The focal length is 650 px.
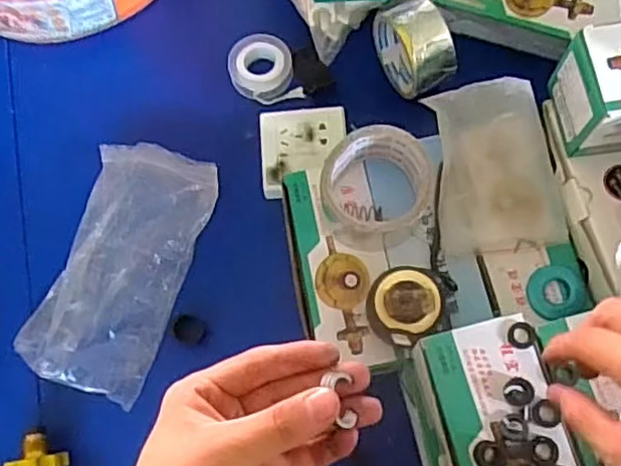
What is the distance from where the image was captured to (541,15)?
623 mm

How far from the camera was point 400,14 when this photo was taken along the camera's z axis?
2.055ft

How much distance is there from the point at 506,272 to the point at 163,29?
0.459m

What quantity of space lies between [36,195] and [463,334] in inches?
18.17

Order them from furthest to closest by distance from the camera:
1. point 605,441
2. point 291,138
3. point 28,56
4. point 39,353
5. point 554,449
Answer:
1. point 28,56
2. point 291,138
3. point 39,353
4. point 554,449
5. point 605,441

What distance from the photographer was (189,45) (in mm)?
716

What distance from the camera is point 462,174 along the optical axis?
556mm

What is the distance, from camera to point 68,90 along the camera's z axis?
71.5cm

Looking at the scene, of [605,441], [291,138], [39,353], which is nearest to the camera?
[605,441]

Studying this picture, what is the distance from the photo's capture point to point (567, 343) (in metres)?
0.344

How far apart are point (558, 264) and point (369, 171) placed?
17.7 cm

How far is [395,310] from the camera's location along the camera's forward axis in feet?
1.604

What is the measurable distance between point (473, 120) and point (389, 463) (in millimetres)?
308

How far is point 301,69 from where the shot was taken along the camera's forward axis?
0.690 meters

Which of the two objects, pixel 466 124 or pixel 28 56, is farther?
pixel 28 56

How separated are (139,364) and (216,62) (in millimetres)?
328

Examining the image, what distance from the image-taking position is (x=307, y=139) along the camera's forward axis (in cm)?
64.7

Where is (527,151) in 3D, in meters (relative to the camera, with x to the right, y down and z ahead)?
(0.181, -0.068, 0.541)

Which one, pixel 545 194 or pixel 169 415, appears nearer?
pixel 169 415

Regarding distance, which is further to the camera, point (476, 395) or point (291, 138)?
point (291, 138)

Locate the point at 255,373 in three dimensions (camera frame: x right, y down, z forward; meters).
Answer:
(-0.028, 0.073, 0.337)

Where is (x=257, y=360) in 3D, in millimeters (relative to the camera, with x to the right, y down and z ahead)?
(-27, 66, 337)

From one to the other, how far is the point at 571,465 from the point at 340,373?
0.636 feet
